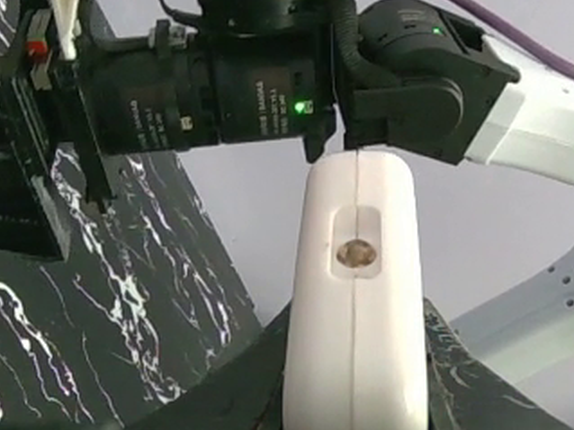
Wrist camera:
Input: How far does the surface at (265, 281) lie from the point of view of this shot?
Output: About 84.6 centimeters
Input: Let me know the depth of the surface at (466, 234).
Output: About 81.2 centimeters
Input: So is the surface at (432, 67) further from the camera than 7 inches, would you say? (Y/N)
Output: Y
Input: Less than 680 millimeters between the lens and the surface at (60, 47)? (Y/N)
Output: Y
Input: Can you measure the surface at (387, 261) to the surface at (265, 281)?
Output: About 75.8 centimeters
